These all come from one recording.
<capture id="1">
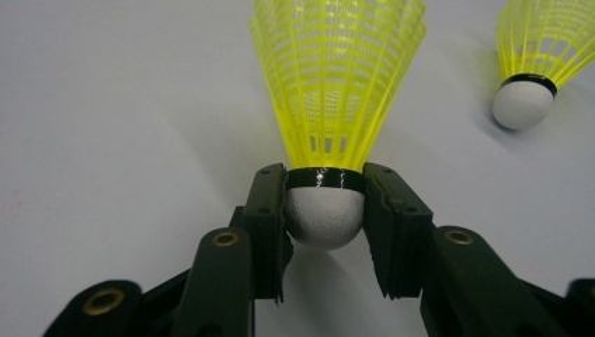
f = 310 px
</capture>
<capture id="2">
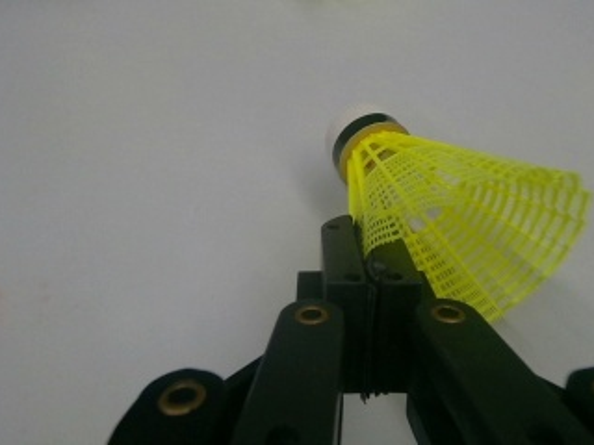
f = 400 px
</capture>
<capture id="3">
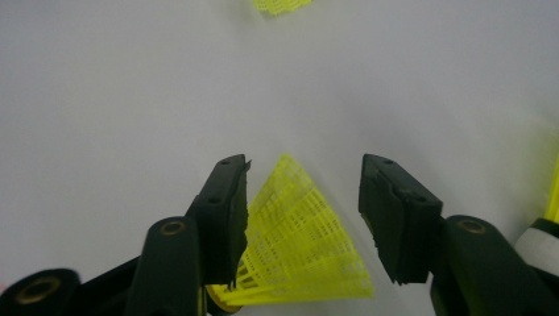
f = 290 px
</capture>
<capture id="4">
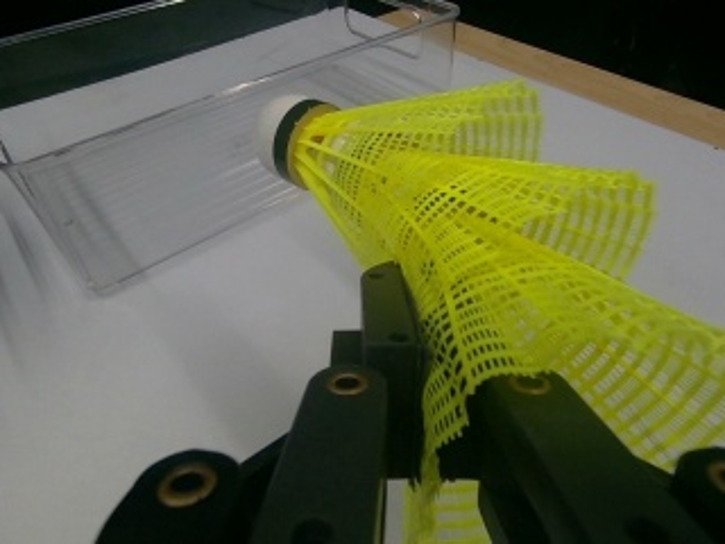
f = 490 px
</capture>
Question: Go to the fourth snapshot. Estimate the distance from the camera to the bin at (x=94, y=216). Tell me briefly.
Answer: Looks like 22.4 cm.

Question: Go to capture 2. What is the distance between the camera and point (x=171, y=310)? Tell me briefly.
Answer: 13.4 cm from the camera.

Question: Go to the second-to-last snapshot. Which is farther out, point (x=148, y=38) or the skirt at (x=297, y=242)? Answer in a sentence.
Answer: My answer is point (x=148, y=38).

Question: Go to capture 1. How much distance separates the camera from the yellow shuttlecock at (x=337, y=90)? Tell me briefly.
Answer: Somewhere near 7.7 cm.

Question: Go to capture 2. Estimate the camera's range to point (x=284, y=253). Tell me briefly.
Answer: About 14.2 cm from the camera.

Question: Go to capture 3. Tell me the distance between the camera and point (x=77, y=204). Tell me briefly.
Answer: Estimated at 15.8 cm.

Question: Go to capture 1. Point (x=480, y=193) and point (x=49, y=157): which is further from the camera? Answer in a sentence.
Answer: It's point (x=480, y=193).

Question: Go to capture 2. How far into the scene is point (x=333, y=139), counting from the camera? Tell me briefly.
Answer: Maybe 13.3 cm.

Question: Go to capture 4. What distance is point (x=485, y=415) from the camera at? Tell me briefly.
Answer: Somewhere near 7.0 cm.

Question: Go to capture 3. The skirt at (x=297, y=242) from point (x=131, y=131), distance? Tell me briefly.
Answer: About 11.7 cm apart.

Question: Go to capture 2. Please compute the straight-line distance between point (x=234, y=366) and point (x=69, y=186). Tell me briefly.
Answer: Roughly 9.9 cm.

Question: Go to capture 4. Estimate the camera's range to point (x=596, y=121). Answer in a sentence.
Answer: I'd estimate 34.5 cm.

